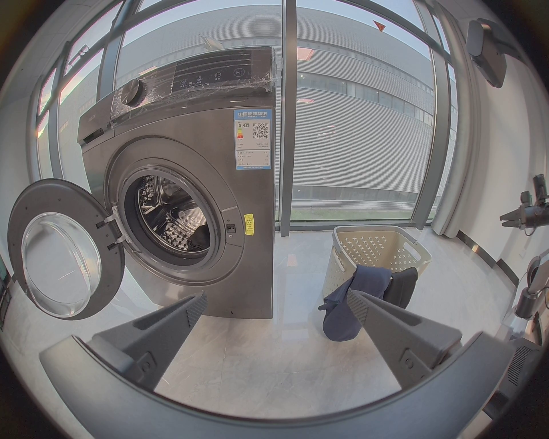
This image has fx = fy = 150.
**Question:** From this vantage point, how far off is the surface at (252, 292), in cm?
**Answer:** 45.3 cm

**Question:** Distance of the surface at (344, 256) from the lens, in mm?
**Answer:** 439 mm

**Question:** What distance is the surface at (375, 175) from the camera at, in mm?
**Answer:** 1094 mm

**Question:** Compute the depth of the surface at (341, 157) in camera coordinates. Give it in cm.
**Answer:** 101.9 cm

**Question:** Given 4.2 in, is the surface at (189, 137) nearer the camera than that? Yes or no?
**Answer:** no

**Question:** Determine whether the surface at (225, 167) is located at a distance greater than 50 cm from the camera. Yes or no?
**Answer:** no

